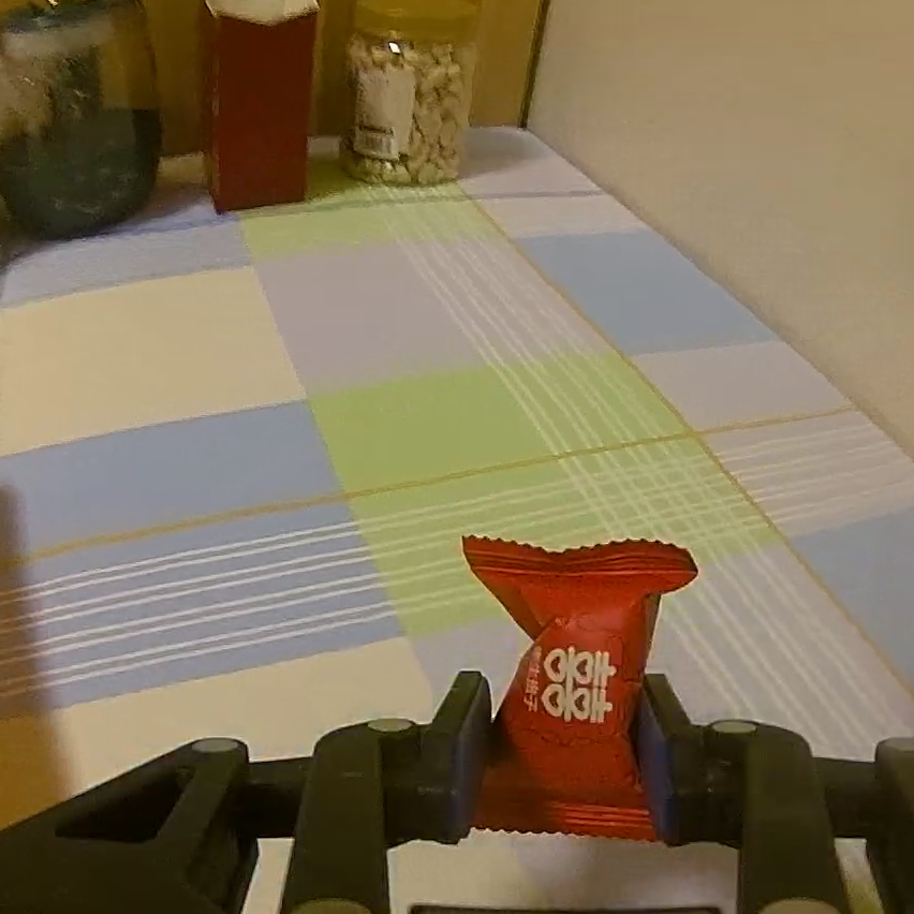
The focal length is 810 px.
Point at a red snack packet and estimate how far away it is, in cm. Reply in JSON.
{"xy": [560, 768], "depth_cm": 13.8}
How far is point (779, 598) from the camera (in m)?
0.326
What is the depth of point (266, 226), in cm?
49.2
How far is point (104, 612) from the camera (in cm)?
26.3
